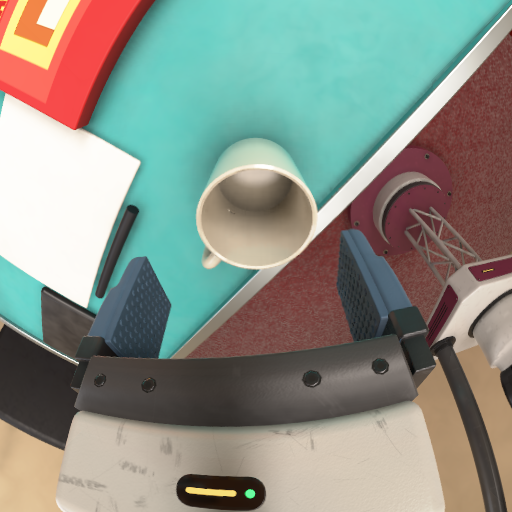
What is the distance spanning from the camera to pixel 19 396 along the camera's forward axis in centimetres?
75.4

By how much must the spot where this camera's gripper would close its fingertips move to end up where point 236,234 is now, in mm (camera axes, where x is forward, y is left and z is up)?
(106, 13, 28)

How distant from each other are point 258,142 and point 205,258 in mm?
114

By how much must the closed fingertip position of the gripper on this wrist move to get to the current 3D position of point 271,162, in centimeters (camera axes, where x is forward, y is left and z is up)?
(3.4, -1.6, 7.1)

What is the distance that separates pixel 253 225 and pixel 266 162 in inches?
3.90

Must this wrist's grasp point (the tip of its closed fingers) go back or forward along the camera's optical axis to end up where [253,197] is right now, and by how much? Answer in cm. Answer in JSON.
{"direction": "forward", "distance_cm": 13.7}

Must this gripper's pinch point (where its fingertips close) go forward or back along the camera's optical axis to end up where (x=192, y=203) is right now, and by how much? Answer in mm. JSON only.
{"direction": "forward", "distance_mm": 146}

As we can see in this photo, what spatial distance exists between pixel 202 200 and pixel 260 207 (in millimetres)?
113

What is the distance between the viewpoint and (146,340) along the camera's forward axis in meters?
0.108

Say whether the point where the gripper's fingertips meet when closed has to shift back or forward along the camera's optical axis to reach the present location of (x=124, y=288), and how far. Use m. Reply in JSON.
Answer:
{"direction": "back", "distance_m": 0.027}

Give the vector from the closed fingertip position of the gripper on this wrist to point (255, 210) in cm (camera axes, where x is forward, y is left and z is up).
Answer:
(14.7, -0.5, 5.8)

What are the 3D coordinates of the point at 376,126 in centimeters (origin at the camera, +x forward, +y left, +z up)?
(22.3, -12.3, 13.2)

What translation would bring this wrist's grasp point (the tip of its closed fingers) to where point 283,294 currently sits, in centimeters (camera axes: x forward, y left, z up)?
(128.3, -15.7, -20.4)

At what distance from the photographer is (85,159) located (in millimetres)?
229

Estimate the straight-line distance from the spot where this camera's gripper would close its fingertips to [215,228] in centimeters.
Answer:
9.6

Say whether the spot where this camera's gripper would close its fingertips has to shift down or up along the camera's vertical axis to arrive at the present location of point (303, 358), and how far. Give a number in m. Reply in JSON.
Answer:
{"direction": "down", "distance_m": 0.018}

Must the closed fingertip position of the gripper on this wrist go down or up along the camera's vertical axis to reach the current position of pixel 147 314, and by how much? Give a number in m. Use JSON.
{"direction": "down", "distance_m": 0.020}

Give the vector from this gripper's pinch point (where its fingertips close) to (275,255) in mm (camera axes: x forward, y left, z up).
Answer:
(85, -21, 9)

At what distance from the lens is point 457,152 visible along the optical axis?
0.882 meters

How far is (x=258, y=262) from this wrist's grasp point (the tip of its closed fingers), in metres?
0.083
